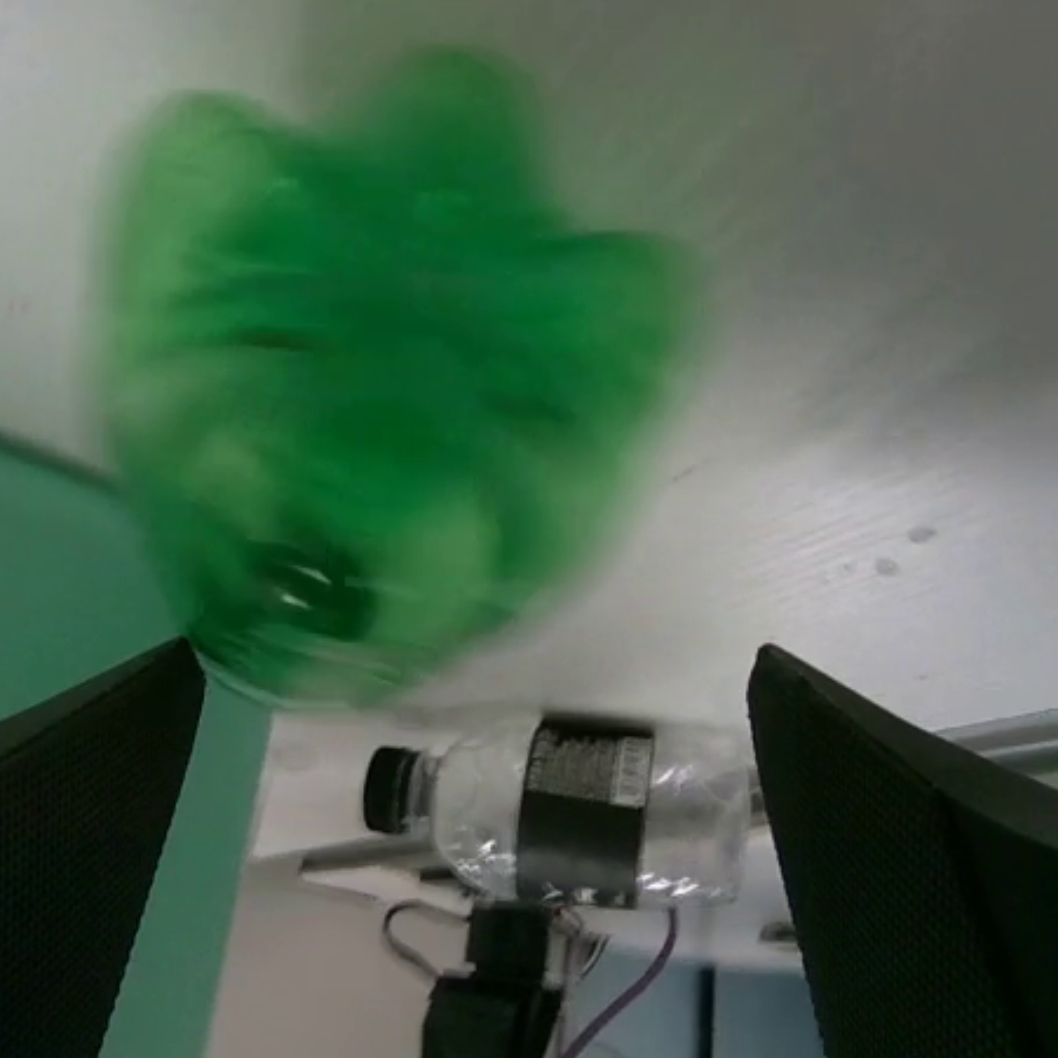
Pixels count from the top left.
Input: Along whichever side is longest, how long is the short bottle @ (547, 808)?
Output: 137 millimeters
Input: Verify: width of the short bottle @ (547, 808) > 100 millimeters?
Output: no
